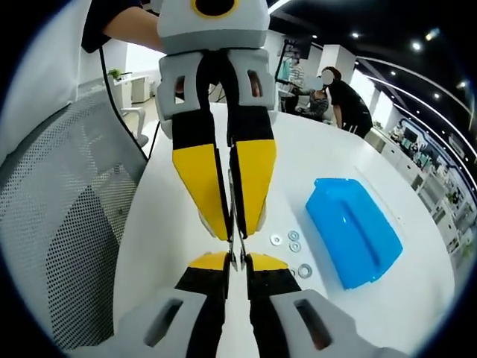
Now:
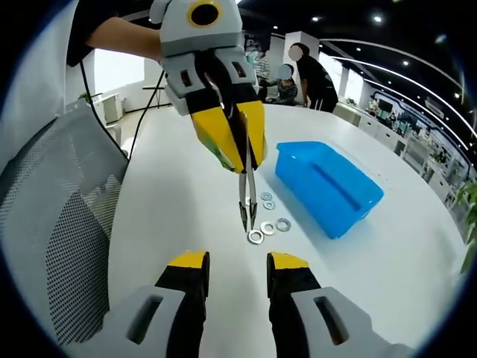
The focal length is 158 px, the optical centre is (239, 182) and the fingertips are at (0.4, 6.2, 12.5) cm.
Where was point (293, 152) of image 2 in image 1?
[327, 188]
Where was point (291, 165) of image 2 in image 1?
[322, 201]
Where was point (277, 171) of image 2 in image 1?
[308, 207]
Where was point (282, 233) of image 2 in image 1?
[302, 279]
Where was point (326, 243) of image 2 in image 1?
[341, 293]
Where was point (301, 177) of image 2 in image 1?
[330, 218]
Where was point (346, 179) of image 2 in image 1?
[372, 226]
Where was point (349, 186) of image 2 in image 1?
[372, 235]
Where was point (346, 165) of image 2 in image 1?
[374, 210]
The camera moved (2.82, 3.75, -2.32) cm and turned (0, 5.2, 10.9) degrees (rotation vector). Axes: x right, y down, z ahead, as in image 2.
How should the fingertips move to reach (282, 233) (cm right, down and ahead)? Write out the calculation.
In image 1: (302, 279)
Lens distortion: too large to triangulate
Estimated depth ≈ 17.4 cm
Right of the camera ≈ 5.0 cm
Down from the camera ≈ 6.0 cm
From the fingertips = (right, down, depth) − fingertips = (5.0, 6.0, 17.4) − (0.4, 6.2, 12.5) = (4.6, -0.2, 4.9) cm
If I closed now, would that point be between the fingertips? no
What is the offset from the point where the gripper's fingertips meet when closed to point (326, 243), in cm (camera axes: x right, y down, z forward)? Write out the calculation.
In image 1: (341, 293)
Lens distortion: too large to triangulate
Estimated depth ≈ 16.2 cm
Right of the camera ≈ 10.6 cm
Down from the camera ≈ 7.6 cm
From the fingertips = (right, down, depth) − fingertips = (10.6, 7.6, 16.2) − (0.4, 6.2, 12.5) = (10.2, 1.4, 3.7) cm
If I closed now, would that point be between the fingertips? no
